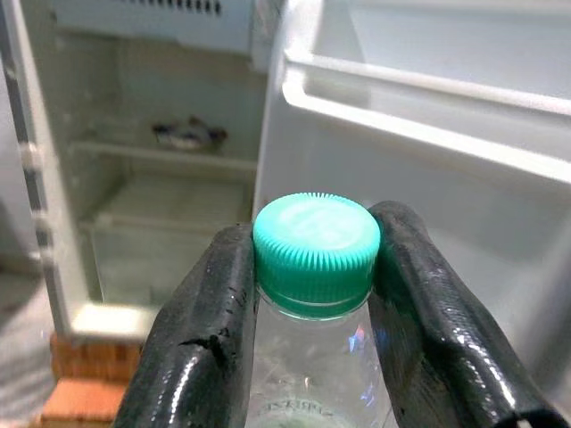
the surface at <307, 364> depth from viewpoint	0.103 m.
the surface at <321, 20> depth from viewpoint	0.432 m.
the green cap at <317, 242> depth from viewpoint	0.079 m.
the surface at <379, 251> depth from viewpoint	0.081 m.
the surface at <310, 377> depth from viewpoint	0.108 m.
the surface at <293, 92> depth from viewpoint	0.429 m.
